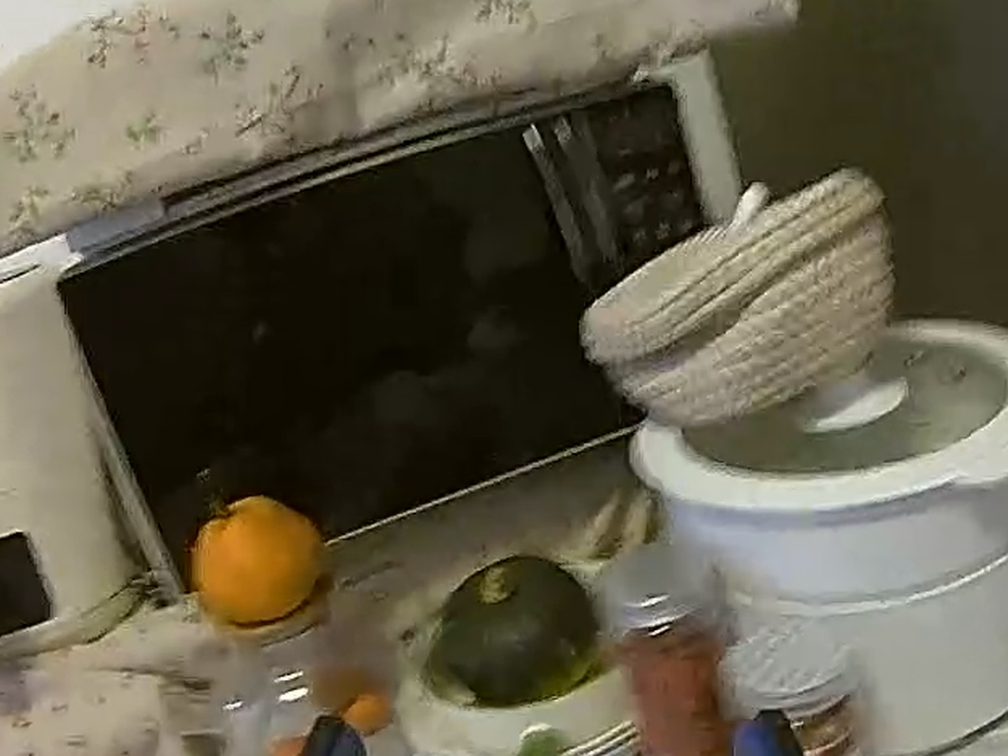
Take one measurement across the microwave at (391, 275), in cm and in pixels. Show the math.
True span ~ 25.9 cm
Edge pixels: (348, 147), (464, 493)
Span in pixels = sqrt((464 - 348)**2 + (493 - 147)**2) = 365 px
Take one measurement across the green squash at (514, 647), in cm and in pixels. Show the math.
True span ~ 9.2 cm
Edge pixels: (514, 556), (514, 705)
Span in pixels = 705 - 556 = 149 px
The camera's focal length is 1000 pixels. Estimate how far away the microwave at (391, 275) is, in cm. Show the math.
Depth = focal length * true span / span in pixels = 1000 * 25.9 / 365 = 71.0 cm
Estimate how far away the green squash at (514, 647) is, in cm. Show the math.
Depth = focal length * true span / span in pixels = 1000 * 9.2 / 149 = 61.7 cm
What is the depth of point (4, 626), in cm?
69.3
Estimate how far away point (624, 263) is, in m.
0.70
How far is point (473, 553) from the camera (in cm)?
74.5
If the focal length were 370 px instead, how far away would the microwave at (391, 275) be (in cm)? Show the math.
Depth = focal length * true span / span in pixels = 370 * 25.9 / 365 = 26.3 cm
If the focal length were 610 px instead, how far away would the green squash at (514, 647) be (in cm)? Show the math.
Depth = focal length * true span / span in pixels = 610 * 9.2 / 149 = 37.7 cm
